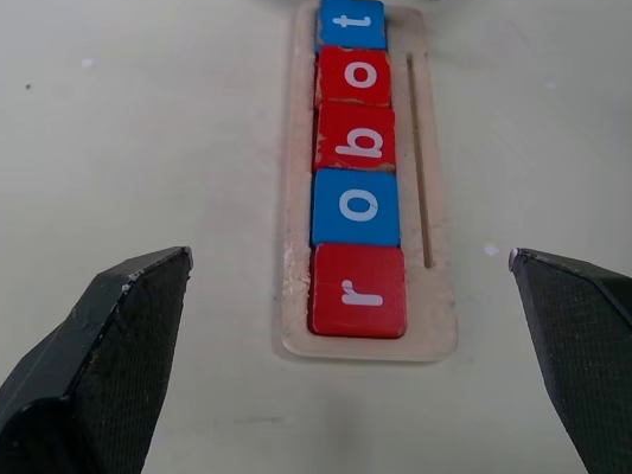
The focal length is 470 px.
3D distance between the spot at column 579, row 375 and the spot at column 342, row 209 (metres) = 0.099
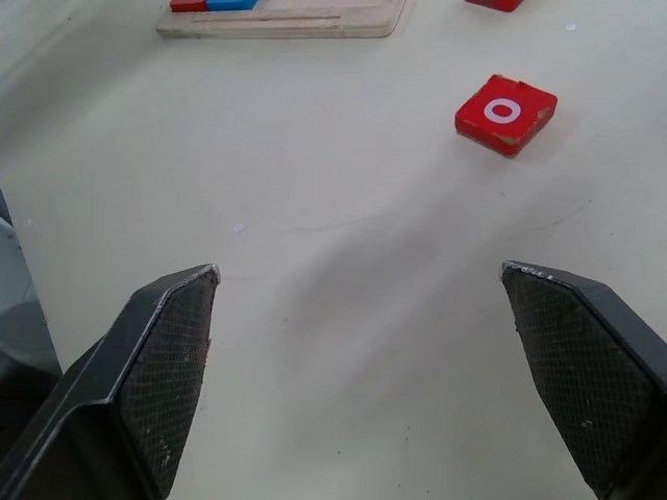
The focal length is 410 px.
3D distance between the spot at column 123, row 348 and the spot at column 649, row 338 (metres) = 0.081
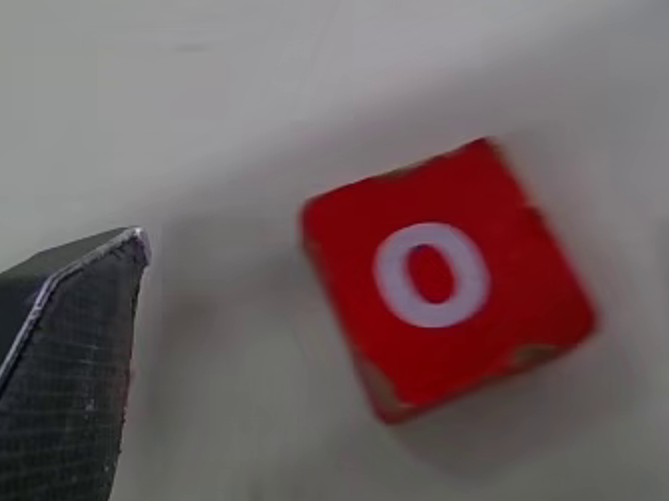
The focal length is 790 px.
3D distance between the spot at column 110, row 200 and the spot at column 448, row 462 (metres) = 0.060
